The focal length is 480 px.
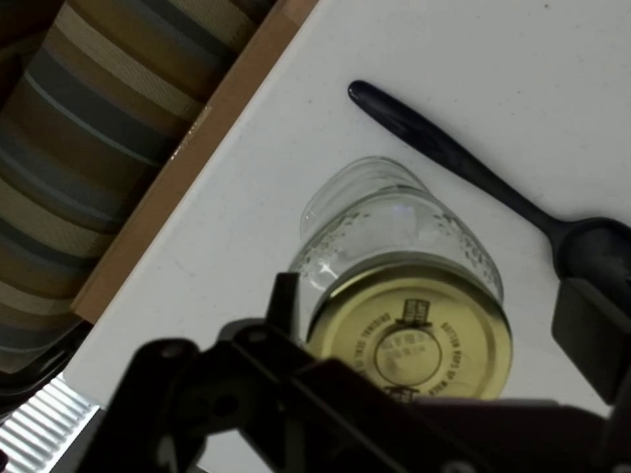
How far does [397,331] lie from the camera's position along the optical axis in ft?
0.48

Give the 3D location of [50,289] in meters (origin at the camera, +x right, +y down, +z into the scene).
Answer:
(-0.216, 0.043, 0.408)

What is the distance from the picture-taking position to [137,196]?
38.8 centimetres

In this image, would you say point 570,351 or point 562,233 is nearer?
point 570,351

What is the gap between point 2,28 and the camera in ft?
1.26

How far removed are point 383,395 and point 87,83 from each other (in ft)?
1.13

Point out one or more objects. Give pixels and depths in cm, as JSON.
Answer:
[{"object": "golden lid", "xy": [410, 345], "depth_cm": 14.6}]

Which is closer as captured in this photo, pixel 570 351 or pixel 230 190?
pixel 570 351

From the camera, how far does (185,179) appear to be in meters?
0.34

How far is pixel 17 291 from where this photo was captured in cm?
40.3

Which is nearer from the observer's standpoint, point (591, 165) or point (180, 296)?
point (591, 165)

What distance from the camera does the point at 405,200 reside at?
0.605 feet

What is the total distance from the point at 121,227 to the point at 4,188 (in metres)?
0.09

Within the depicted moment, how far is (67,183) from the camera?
374 millimetres

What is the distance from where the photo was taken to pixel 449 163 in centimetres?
29.2

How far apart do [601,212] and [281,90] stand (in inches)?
8.74

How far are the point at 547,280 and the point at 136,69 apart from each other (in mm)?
321

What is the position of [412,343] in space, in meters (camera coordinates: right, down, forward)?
(0.030, 0.033, 0.145)
